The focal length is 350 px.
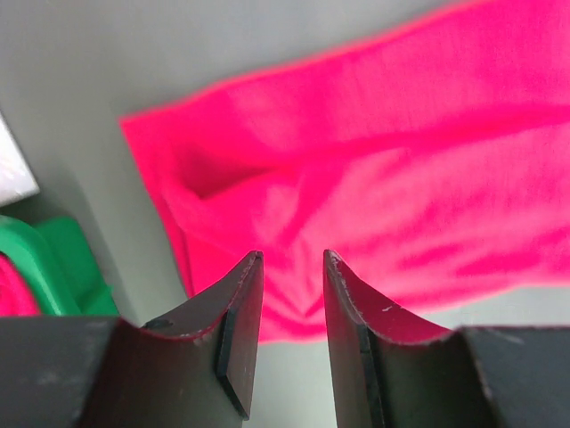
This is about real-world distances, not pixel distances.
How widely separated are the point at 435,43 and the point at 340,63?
0.169 ft

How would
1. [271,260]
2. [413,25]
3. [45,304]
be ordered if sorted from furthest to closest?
[271,260] > [413,25] > [45,304]

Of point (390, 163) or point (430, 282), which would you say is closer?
point (390, 163)

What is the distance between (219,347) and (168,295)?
18.8 cm

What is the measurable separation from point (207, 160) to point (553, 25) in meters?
0.201

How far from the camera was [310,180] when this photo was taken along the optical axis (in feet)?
0.689

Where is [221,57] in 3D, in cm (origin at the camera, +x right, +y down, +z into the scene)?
(-3.7, -8.6, 19.0)

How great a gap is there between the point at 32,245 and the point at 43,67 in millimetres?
102

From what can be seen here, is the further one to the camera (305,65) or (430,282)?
(430,282)

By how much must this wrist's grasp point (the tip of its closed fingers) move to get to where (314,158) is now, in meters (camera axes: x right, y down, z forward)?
(0.014, -0.052, 0.057)

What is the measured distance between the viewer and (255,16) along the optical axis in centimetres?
18.4

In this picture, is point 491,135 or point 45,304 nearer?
point 45,304

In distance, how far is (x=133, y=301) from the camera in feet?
0.772

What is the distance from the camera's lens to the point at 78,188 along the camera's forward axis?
0.211 m

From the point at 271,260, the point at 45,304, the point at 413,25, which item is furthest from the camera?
the point at 271,260

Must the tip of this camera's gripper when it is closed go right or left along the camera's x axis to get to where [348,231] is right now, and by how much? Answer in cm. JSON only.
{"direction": "right", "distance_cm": 3.6}

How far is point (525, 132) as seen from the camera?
19.7 cm

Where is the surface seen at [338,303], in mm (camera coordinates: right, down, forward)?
(13, 23, 90)

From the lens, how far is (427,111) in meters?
0.197

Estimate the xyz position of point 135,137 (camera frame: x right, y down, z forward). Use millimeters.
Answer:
(-87, -43, 195)

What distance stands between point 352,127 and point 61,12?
0.168m

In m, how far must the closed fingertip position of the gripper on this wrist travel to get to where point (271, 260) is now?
0.075

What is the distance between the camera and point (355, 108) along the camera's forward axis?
0.197 meters

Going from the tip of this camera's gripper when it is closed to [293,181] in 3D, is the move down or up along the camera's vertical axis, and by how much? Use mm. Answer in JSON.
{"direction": "up", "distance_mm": 39}

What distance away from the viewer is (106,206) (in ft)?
0.706

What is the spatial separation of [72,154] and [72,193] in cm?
2.4

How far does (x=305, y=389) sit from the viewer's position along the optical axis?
26.0cm
